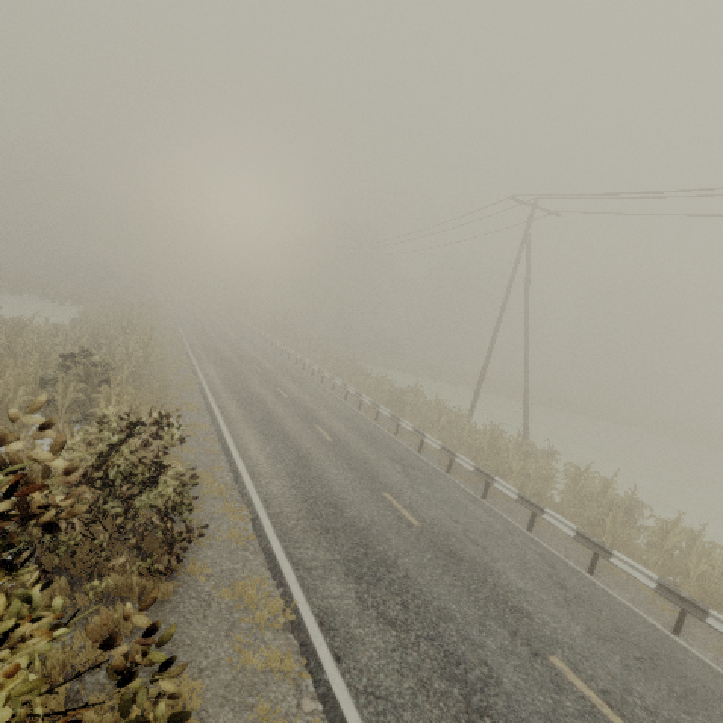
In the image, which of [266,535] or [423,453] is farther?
[423,453]

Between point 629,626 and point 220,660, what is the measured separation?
768 cm

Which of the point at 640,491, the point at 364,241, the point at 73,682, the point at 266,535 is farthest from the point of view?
the point at 364,241

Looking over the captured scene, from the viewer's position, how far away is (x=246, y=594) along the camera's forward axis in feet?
24.1

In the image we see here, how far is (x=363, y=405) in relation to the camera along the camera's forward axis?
2547cm

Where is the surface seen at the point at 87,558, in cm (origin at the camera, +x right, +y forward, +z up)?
(-410, 690, -295)

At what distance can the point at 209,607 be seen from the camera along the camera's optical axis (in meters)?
6.99

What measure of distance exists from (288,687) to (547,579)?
6.55 m

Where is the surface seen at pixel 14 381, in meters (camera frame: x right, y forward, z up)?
(-8.08, 10.75, -0.48)

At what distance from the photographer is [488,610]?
845 centimetres

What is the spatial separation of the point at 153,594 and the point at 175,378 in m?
19.6

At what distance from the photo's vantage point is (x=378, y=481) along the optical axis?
13625mm

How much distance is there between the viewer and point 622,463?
105 feet

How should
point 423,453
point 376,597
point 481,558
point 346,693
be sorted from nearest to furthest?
point 346,693
point 376,597
point 481,558
point 423,453

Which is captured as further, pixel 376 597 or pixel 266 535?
pixel 266 535

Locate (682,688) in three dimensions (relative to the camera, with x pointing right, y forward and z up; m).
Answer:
(4.98, 7.78, -5.12)

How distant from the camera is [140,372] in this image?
18291mm

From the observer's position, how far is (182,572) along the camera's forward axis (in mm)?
7628

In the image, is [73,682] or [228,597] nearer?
[73,682]
